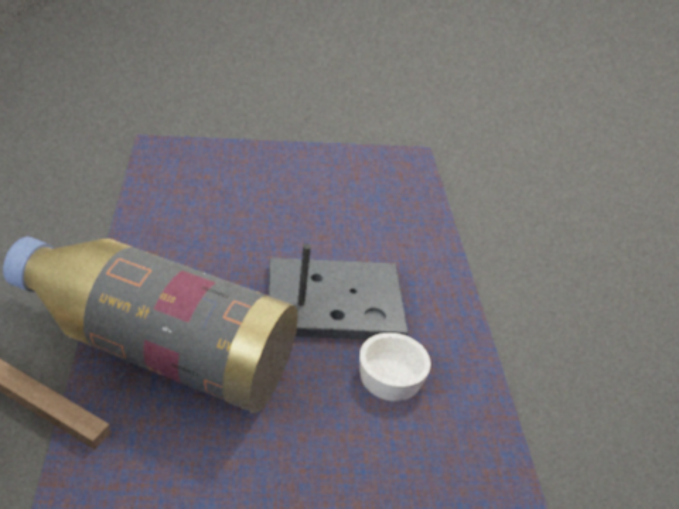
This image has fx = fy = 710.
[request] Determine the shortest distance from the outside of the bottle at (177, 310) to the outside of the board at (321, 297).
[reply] 16mm
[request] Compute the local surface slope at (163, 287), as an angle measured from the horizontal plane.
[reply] 12°
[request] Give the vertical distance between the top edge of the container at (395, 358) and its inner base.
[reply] 12mm
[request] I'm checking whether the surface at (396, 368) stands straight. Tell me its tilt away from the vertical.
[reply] 90°
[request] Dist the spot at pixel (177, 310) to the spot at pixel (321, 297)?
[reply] 114mm
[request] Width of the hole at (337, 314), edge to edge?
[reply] 9mm
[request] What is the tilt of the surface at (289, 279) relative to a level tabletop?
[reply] 0°
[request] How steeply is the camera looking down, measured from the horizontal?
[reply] 39°
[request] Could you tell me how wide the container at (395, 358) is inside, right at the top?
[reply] 34mm
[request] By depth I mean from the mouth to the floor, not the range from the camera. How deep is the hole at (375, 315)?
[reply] 3mm
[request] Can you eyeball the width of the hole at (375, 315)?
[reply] 13mm
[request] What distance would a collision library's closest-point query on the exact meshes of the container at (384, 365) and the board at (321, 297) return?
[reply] 10mm
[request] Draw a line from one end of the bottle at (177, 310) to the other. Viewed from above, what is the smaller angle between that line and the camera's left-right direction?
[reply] 21°
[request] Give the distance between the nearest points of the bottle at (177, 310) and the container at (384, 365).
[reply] 38mm
